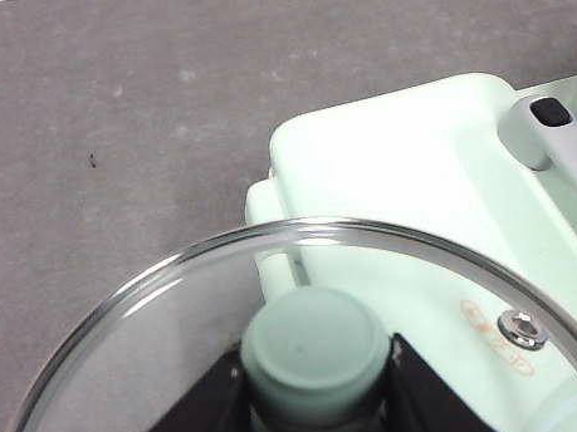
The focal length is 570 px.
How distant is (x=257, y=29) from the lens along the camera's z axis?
1.876 feet

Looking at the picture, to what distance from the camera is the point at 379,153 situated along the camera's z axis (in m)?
0.338

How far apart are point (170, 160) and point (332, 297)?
38.4cm

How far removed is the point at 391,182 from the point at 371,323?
225 millimetres

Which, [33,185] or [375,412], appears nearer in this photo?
[375,412]

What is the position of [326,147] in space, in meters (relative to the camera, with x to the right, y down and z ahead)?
(0.023, -0.042, 0.346)

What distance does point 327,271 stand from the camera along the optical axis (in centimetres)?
18.6

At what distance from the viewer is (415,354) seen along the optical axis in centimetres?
10.6

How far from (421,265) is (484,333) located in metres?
0.028

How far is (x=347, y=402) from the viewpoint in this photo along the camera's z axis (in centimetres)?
9.7

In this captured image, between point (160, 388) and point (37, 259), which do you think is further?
point (37, 259)

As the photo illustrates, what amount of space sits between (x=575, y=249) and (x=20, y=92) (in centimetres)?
48.9

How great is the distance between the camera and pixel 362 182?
0.326 metres

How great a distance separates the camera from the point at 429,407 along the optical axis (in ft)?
0.285

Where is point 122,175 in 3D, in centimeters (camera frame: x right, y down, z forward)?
(-13.4, -3.3, 47.1)

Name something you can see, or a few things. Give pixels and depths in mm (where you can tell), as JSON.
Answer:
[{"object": "glass lid", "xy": [321, 422]}, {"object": "flat mint-green griddle cover", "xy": [409, 182], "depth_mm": 322}]

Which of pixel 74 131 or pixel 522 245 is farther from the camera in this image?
pixel 74 131

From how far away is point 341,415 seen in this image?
98 millimetres
